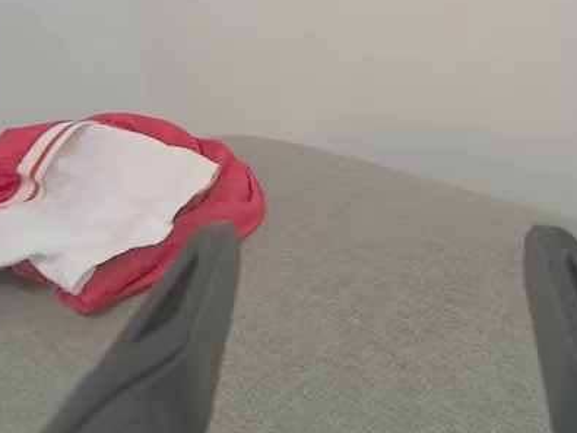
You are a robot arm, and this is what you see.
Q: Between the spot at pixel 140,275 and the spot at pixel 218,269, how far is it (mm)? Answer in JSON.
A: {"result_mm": 325}
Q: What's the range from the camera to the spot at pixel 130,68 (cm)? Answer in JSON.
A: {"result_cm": 104.7}
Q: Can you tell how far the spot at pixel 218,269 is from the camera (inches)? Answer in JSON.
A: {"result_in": 3.9}
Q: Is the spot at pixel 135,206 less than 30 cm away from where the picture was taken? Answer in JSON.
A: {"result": false}
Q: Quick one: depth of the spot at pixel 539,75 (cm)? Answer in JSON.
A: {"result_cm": 56.1}
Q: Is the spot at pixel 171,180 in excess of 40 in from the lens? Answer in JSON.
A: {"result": false}
